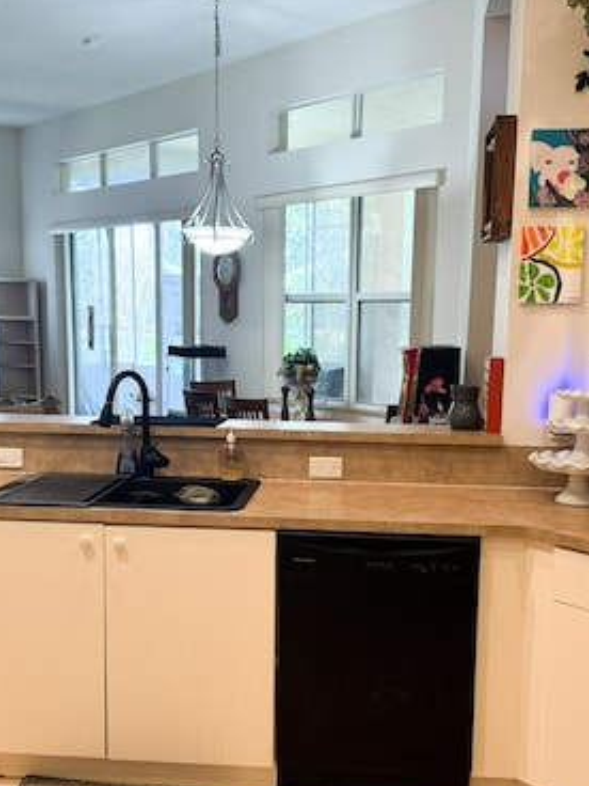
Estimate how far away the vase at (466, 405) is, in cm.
325.2
